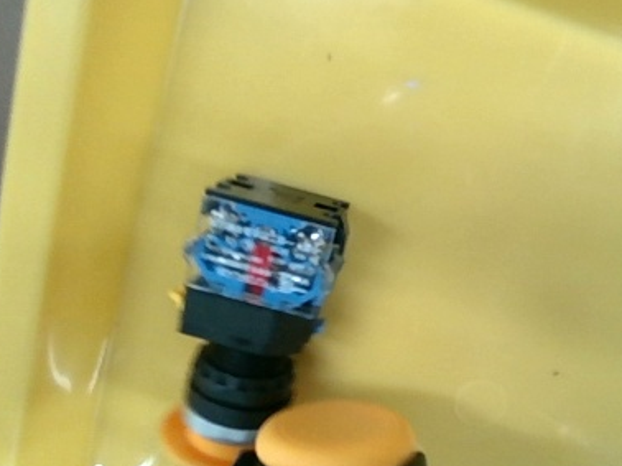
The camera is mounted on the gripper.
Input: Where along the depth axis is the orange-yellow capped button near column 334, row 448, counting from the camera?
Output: About 14.3 cm
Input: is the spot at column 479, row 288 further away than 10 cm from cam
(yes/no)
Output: Yes
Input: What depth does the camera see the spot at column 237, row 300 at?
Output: About 15.8 cm
